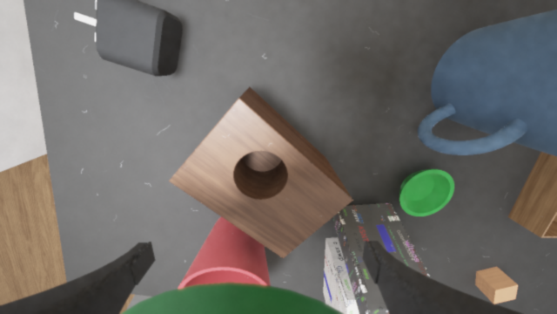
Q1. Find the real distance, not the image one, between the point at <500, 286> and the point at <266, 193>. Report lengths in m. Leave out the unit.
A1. 0.349

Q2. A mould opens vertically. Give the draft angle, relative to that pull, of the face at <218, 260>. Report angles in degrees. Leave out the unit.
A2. 8

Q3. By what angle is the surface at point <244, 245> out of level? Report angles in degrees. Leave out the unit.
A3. 82

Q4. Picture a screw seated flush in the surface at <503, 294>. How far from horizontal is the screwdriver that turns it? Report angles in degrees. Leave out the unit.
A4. 90

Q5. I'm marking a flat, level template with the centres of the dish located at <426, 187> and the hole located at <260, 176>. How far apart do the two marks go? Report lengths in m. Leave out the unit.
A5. 0.183

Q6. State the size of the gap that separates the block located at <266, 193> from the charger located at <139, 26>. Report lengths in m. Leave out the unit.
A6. 0.053

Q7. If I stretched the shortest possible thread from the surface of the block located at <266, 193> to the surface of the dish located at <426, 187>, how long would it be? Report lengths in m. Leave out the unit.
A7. 0.085

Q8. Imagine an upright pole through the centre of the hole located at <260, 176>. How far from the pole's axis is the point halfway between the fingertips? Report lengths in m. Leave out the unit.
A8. 0.011

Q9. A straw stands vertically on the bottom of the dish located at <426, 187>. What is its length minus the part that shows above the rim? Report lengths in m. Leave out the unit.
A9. 0.014

